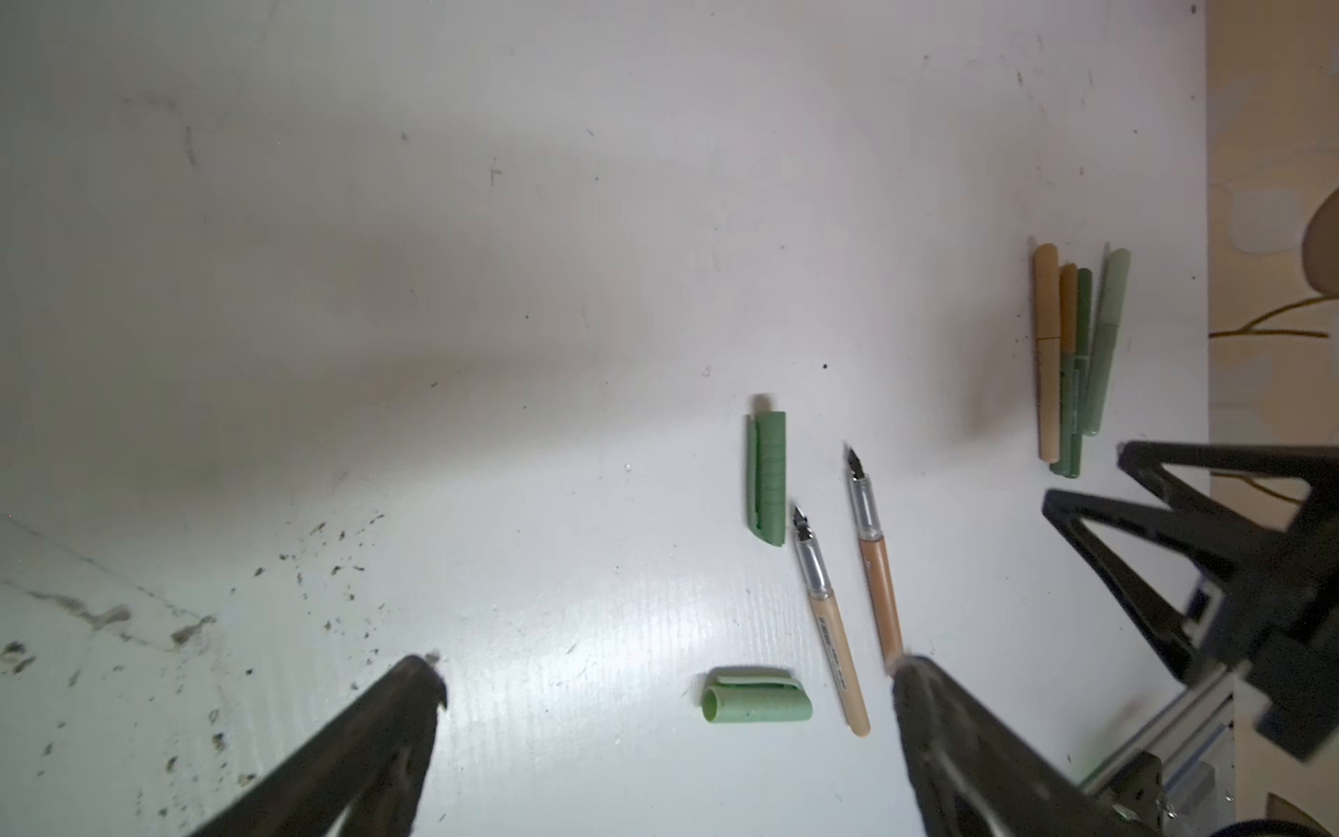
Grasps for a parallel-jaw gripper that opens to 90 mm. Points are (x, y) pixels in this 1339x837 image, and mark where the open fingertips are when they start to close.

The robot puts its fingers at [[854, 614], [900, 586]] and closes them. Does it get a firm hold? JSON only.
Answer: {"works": true}

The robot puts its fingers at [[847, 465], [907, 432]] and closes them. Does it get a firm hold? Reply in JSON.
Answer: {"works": false, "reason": "slips"}

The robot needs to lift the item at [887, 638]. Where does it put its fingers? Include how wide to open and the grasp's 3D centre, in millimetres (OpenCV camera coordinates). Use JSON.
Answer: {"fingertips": [[834, 559], [898, 523]], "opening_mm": 49, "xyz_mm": [107, 62, 250]}

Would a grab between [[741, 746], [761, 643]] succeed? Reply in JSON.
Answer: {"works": true}

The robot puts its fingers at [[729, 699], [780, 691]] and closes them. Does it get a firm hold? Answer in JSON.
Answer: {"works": false, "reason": "too_narrow"}

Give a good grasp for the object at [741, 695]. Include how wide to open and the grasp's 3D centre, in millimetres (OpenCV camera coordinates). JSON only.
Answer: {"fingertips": [[691, 700], [811, 691]], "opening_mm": 70, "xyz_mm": [41, 121, 219]}

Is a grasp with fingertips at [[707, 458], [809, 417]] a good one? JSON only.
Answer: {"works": true}

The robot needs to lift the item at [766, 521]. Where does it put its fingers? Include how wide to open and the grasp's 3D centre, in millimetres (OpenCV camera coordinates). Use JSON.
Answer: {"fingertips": [[727, 482], [791, 474]], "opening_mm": 36, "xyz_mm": [43, 26, 218]}

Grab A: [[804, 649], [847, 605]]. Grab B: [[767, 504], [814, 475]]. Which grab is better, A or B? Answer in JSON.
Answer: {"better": "A", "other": "misses"}

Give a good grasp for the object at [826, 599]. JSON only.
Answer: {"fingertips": [[804, 648], [847, 610]]}

